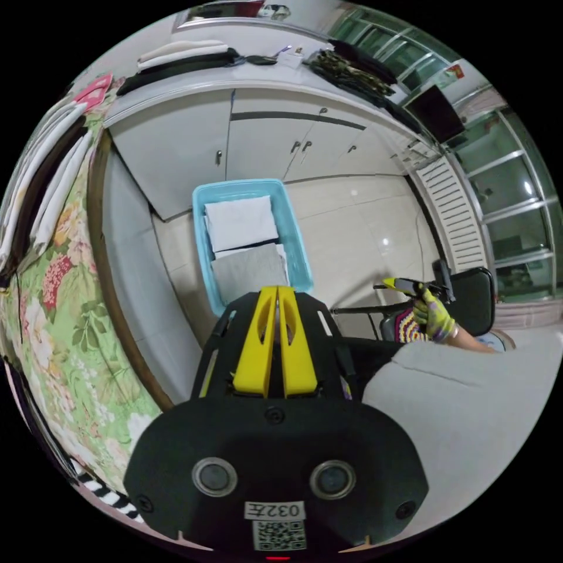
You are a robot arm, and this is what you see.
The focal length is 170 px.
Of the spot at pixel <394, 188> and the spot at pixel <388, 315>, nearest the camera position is the spot at pixel <388, 315>.
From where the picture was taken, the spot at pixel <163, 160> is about 0.414 m away.
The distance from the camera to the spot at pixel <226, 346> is 0.075 m.
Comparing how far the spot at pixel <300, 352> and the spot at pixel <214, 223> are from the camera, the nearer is the spot at pixel <300, 352>.
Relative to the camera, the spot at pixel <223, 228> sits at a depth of 0.702 m.
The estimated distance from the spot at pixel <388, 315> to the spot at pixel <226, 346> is 0.775 m.
